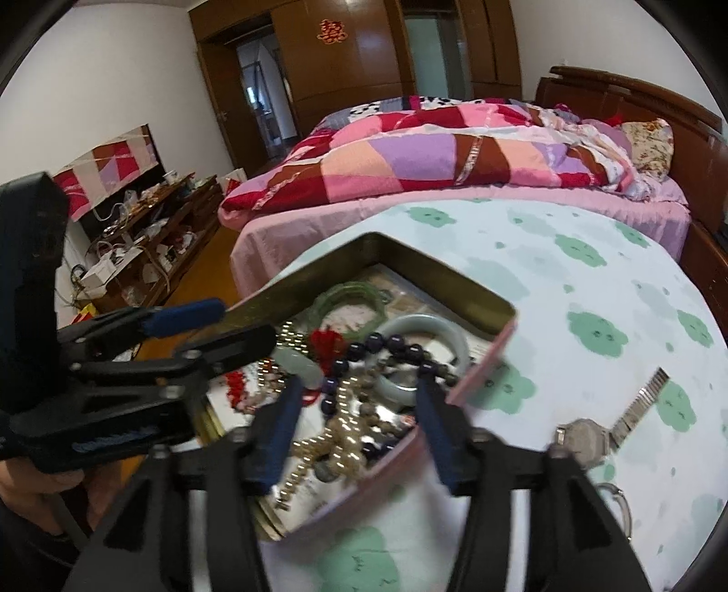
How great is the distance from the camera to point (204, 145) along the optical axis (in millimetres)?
2210

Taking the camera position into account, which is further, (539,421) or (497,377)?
(497,377)

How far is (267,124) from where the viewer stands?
3555 mm

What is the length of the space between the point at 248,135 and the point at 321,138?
8.773 ft

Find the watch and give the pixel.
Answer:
(587, 439)

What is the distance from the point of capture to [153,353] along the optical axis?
116.9 centimetres

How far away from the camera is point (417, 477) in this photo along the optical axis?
139 mm

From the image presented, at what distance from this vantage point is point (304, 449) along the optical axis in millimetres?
155

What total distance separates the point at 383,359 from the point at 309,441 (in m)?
0.070

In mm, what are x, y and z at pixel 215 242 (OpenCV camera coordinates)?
(-1042, -513, 1860)

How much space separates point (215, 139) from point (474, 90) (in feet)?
9.490

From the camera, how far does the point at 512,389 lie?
0.539 feet

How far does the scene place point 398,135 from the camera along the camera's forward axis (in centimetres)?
75.6

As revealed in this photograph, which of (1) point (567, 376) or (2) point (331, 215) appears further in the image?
(2) point (331, 215)

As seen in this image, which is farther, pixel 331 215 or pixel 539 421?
pixel 331 215

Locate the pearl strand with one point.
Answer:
(319, 451)

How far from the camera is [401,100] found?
1.524 meters

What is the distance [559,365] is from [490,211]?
228 mm

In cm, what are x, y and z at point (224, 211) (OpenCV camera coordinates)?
(-43.7, -33.0, 81.6)
